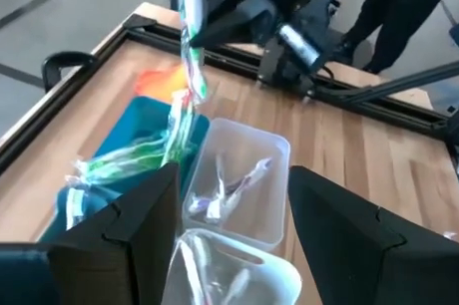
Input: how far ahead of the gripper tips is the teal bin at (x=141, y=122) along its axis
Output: 40 cm
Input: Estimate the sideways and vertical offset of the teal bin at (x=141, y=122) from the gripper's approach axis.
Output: 12 cm to the left, 12 cm down
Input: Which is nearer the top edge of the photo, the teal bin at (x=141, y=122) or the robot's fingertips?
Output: the teal bin at (x=141, y=122)
